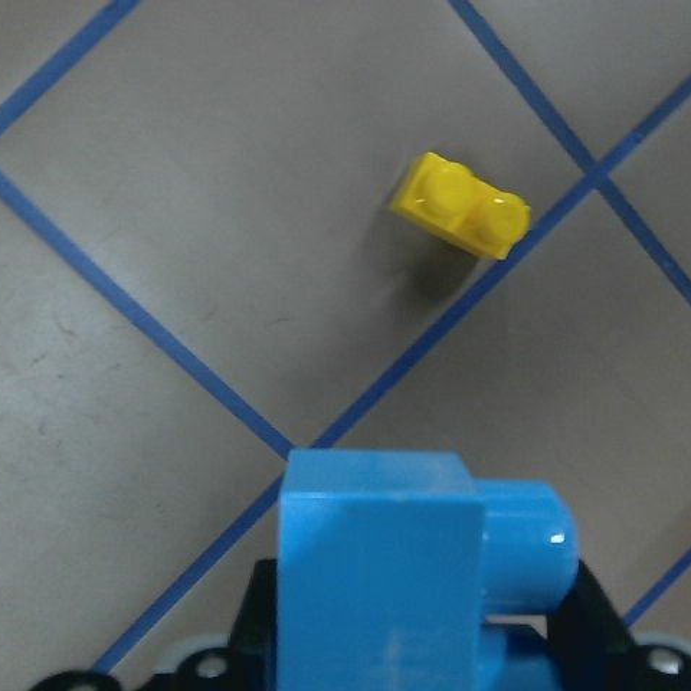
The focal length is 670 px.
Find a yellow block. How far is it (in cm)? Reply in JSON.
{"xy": [442, 197], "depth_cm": 32.4}
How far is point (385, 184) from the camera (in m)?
0.372
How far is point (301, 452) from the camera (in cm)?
14.4
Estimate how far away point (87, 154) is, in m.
0.344
